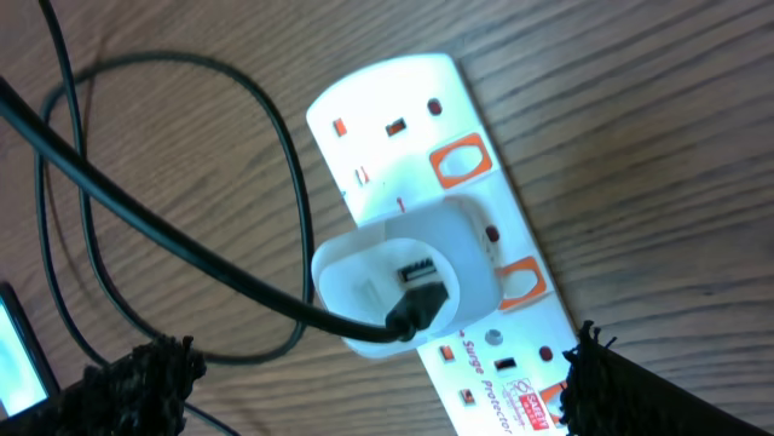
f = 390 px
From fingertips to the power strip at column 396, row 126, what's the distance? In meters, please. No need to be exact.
0.10 meters.
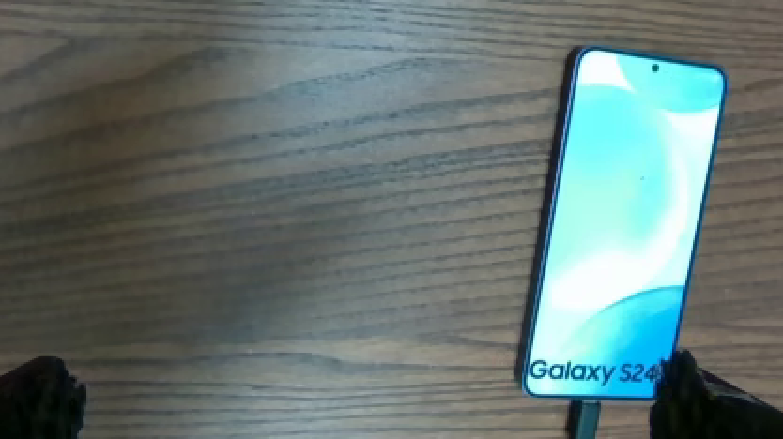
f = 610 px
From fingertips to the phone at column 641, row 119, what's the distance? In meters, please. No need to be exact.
0.22 meters.
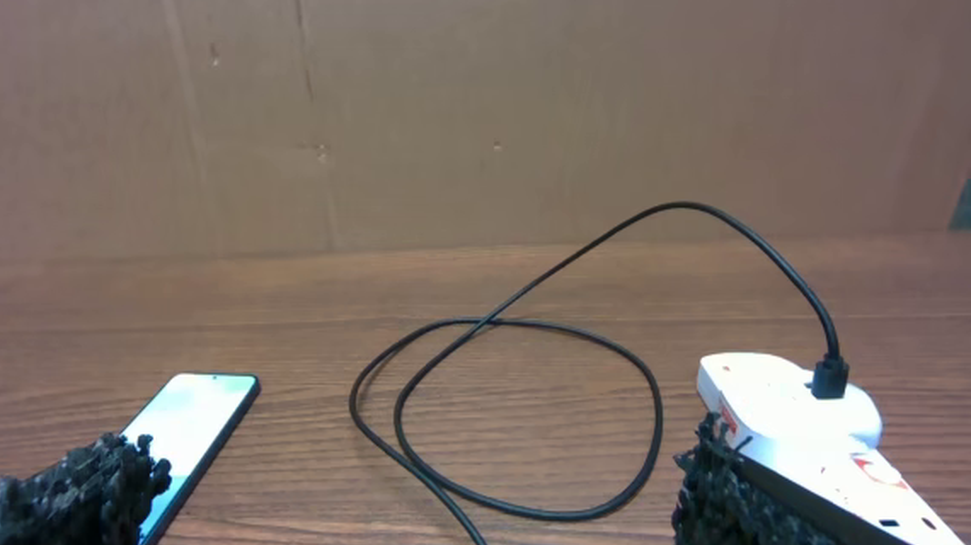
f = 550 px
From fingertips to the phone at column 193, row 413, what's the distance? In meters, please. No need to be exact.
0.35 meters.
